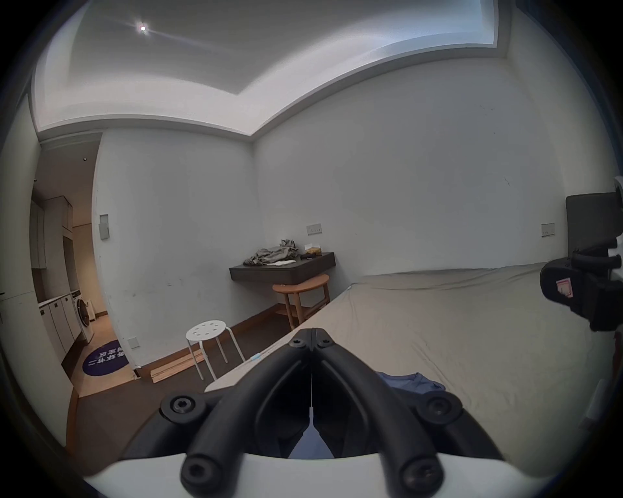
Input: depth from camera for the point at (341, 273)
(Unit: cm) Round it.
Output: Around 178 cm
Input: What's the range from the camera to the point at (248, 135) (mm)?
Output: Around 1999 mm
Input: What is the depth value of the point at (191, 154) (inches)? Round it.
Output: Around 61 in
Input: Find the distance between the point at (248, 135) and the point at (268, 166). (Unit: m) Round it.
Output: Around 0.54 m
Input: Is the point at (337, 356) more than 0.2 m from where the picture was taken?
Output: No
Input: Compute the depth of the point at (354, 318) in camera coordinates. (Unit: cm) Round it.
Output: Around 89 cm
